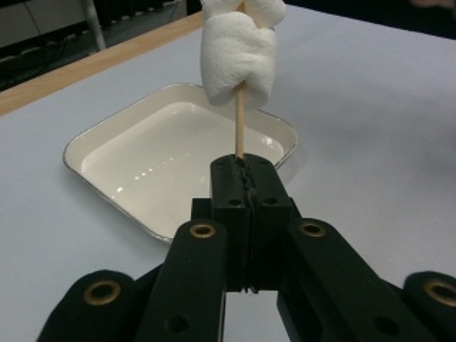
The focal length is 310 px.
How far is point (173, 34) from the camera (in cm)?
50.3
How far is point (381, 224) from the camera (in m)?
0.210
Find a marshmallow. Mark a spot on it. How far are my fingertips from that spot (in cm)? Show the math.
Where the fingertips would meet: at (235, 191), depth ≈ 11.4 cm
Marshmallow: at (242, 53), depth ≈ 14.6 cm
Ahead = object depth - fingertip depth = 14.6 - 11.4 = 3.2 cm
Right of the fingertips ≈ 0.6 cm
Down from the fingertips ≈ -6.3 cm
Total distance = √(ahead² + right² + down²) = √(3.2² + 0.6² + (-6.3)²) = 7.1 cm
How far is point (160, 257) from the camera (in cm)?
19.9
